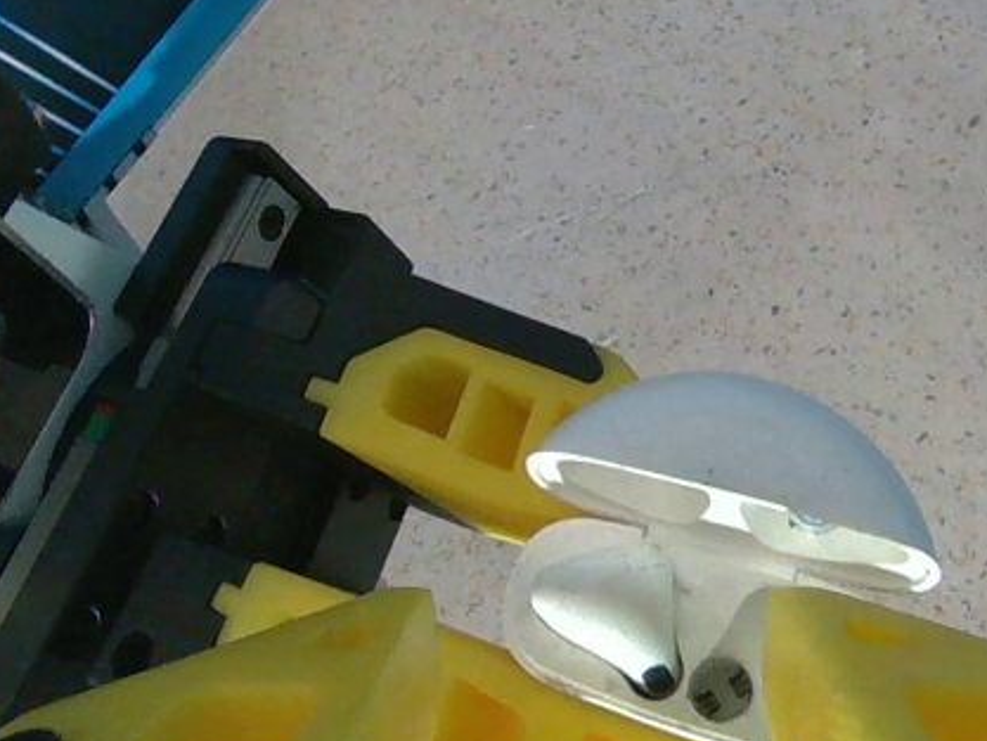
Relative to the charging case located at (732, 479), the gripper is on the left.
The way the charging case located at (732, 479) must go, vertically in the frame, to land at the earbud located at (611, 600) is down.
